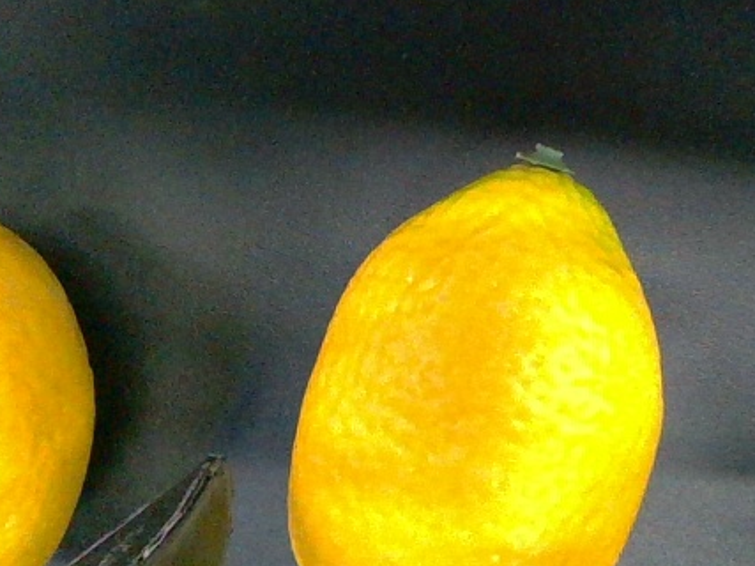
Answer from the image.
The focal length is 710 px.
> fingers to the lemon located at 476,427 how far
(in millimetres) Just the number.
13
